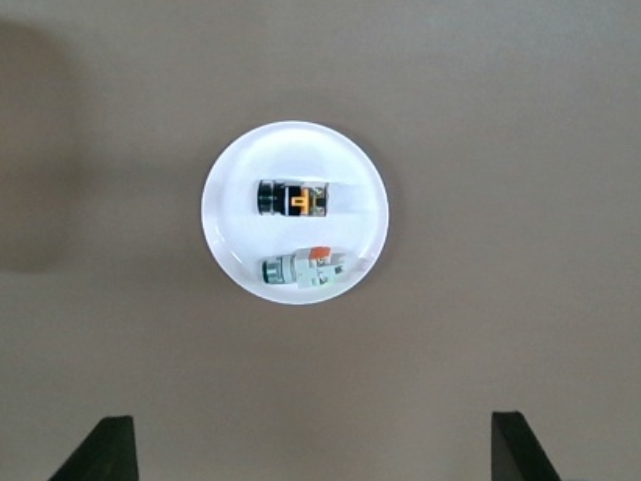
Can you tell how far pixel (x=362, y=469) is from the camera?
Approx. 0.682 m
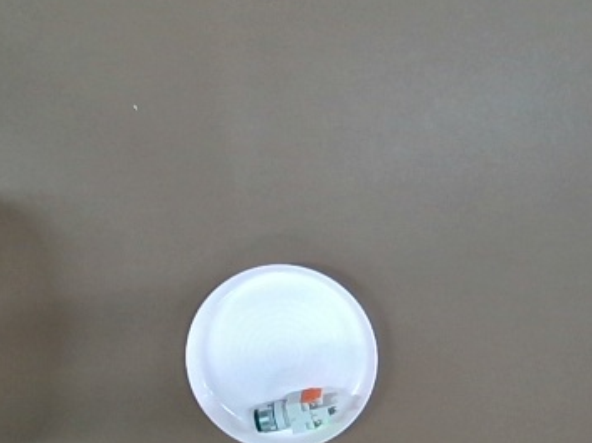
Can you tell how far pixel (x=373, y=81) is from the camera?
Approx. 0.613 m
